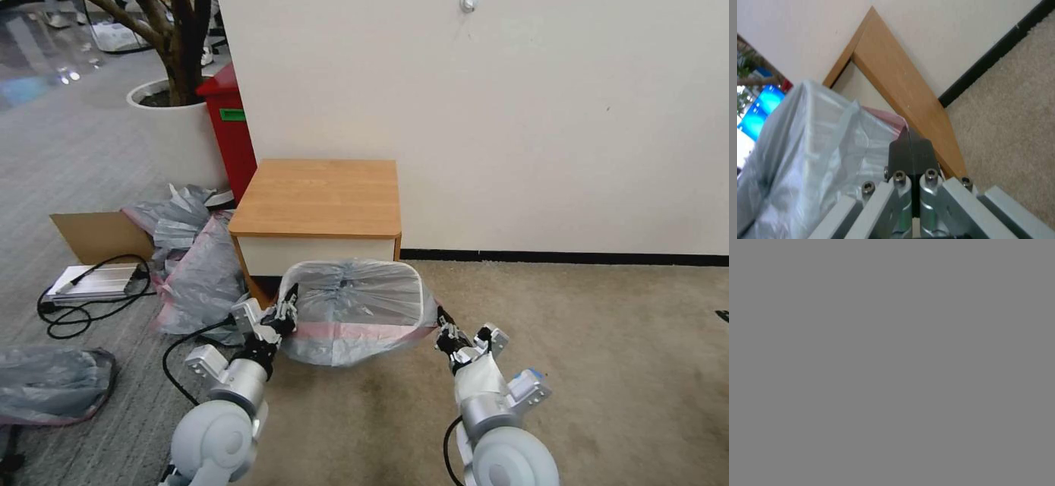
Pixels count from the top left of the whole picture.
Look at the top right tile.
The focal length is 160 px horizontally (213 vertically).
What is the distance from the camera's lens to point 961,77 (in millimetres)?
706

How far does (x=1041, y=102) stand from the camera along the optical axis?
46.0cm

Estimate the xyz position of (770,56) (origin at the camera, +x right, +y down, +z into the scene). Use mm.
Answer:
(-506, -191, 644)

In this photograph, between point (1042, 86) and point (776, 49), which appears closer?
point (1042, 86)

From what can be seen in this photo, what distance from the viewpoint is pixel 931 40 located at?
63.9cm

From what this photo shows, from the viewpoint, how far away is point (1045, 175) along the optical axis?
377 mm

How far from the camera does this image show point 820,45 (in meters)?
0.628

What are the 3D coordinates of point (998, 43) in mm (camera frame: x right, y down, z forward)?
(412, -231, 648)

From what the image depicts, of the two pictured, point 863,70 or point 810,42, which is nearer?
point 863,70

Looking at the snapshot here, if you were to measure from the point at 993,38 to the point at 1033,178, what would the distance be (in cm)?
43.9

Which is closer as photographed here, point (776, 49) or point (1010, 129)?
point (1010, 129)

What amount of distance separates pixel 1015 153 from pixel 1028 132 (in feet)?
0.193

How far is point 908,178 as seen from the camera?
0.094 meters

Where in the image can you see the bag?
(813,139)

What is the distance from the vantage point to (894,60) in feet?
1.490

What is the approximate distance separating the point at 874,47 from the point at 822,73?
403mm

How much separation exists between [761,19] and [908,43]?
54.3cm

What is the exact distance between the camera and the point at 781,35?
60.8 centimetres

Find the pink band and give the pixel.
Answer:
[886, 118]
